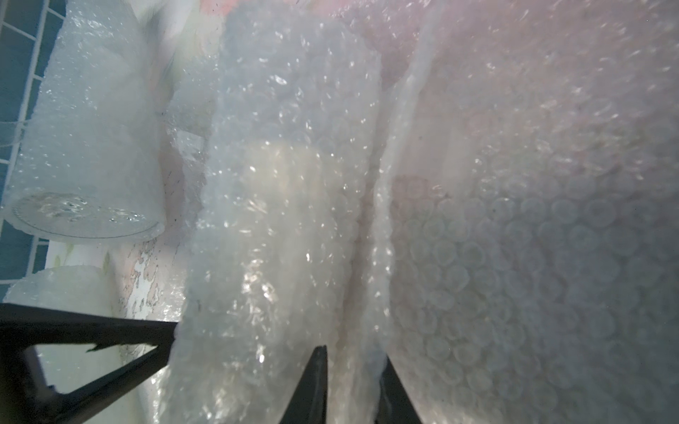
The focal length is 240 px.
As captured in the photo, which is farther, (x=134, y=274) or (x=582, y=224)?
(x=134, y=274)

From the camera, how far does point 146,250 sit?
0.252 m

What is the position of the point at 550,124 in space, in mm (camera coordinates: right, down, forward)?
(89, -38, 101)

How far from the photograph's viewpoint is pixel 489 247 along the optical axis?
106 millimetres

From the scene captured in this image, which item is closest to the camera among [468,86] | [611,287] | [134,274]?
[611,287]

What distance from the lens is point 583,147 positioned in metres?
0.096

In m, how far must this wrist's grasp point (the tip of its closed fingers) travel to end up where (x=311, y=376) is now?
0.021

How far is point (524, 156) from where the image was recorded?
10.4cm

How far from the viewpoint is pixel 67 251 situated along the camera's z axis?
35.7 cm

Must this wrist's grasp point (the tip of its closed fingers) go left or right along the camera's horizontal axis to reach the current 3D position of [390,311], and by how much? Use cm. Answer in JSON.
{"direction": "right", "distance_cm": 2.4}

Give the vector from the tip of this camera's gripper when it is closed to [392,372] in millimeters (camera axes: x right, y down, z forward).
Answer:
(16, -4, -18)

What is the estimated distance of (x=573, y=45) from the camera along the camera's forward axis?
101 millimetres

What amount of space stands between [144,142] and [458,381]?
0.308m

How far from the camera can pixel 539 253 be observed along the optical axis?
0.098m

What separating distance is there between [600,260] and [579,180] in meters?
0.029

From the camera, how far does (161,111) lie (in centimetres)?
27.6

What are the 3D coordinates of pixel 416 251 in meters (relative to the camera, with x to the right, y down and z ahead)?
(0.037, 0.015, 0.120)

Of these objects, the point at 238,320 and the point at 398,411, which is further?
the point at 238,320

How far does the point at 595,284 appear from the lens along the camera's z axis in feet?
0.292

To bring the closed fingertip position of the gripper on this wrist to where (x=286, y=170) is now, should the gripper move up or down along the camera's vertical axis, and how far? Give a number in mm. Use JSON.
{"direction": "up", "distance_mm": 69}

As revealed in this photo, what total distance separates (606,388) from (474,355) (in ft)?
0.135

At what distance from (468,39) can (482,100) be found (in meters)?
0.033

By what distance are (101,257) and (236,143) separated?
34.5 centimetres

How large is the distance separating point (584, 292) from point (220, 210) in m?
0.141

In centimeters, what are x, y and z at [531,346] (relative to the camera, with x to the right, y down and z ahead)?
(7.5, 4.7, 9.5)

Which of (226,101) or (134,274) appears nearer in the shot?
(226,101)

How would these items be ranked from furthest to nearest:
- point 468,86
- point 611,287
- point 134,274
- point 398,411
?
point 134,274 → point 468,86 → point 611,287 → point 398,411
